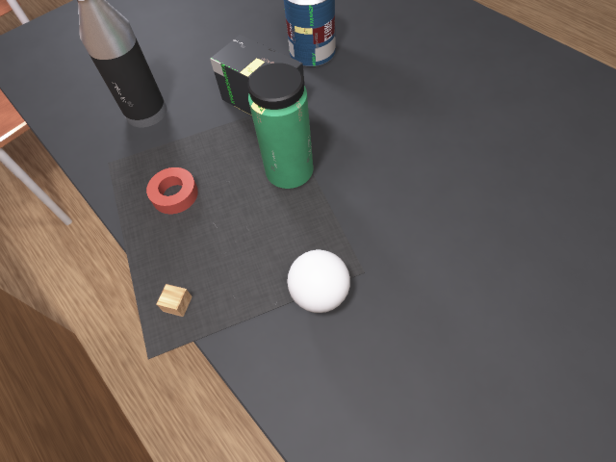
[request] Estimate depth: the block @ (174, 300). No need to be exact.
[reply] About 0.48 m from the camera.
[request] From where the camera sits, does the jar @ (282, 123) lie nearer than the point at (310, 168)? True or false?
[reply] true
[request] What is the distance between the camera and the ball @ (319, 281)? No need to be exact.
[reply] About 0.44 m.
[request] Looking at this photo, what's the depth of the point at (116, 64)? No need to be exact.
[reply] 0.56 m, roughly.
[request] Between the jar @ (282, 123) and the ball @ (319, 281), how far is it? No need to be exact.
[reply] Around 0.17 m, point to point.
